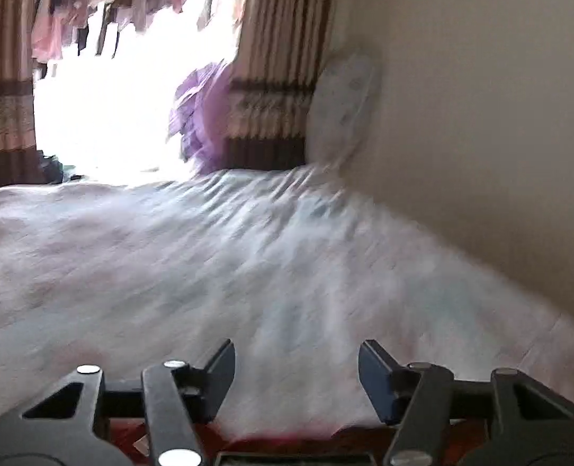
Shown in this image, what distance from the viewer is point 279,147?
1.999 metres

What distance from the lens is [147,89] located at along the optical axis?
2.329m

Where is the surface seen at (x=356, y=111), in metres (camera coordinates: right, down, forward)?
(0.343, -0.605, 1.877)

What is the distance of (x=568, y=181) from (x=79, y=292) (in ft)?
4.752

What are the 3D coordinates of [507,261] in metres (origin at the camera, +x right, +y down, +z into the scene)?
(0.827, 0.100, 1.314)

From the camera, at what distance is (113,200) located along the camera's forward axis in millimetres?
1197

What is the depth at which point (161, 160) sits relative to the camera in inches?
94.74

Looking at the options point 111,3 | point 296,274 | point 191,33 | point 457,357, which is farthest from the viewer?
point 191,33

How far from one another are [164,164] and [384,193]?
4.486 ft

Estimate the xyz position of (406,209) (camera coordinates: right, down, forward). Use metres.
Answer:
(0.548, -0.112, 1.752)

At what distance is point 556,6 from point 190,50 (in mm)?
2069

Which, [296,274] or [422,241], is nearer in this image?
[296,274]

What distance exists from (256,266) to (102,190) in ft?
2.378

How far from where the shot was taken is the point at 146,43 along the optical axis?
2195 millimetres

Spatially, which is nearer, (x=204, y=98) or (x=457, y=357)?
(x=457, y=357)

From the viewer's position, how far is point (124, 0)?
187.5 centimetres

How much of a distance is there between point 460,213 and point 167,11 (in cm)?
207.7

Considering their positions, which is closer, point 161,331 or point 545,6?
point 161,331

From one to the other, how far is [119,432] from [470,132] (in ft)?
4.966

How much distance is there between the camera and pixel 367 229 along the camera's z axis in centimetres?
113.9

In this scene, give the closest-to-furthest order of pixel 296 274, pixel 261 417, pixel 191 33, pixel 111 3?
pixel 261 417 → pixel 296 274 → pixel 111 3 → pixel 191 33

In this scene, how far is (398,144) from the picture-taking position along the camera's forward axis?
1744 millimetres

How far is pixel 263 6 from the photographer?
5.519ft
